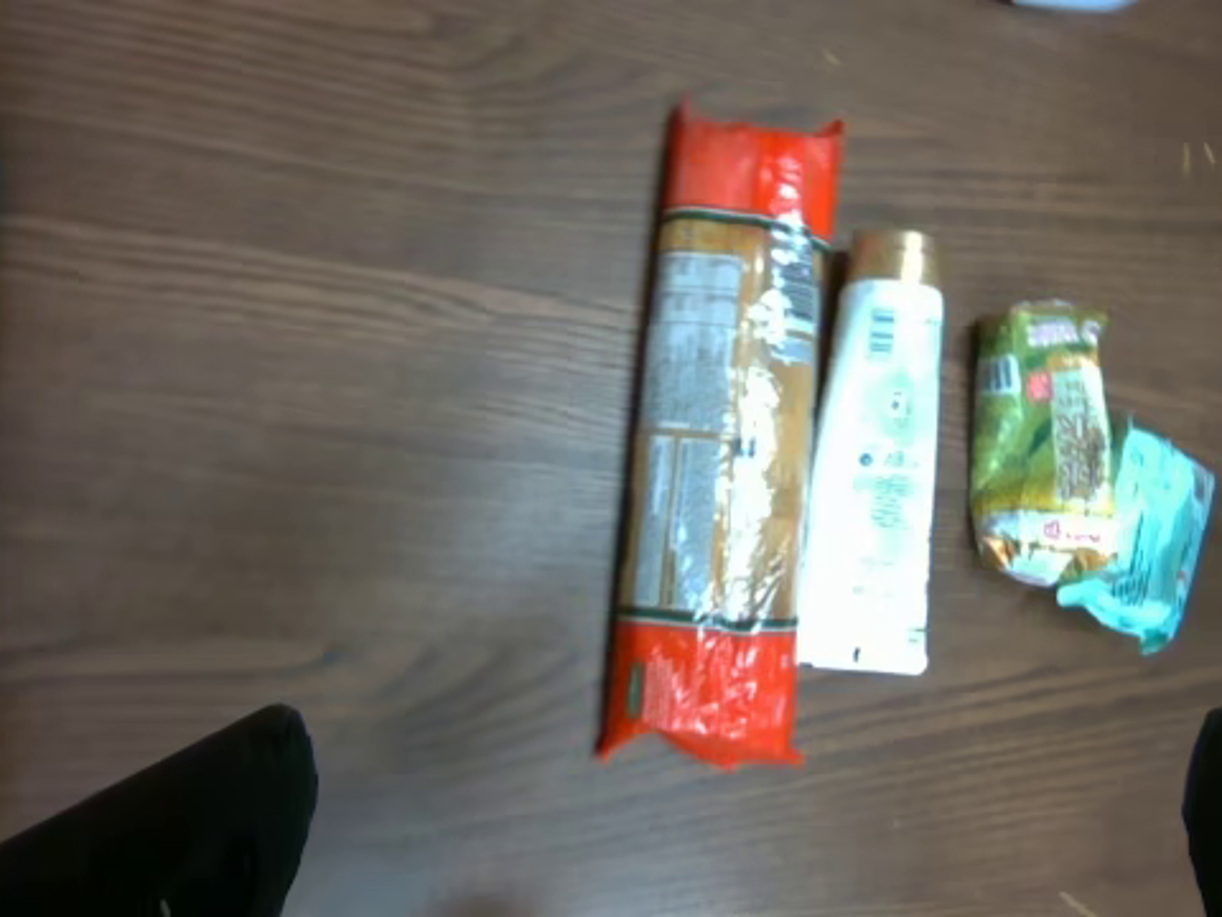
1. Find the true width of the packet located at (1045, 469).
6.5cm
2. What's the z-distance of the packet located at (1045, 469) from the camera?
41.9cm
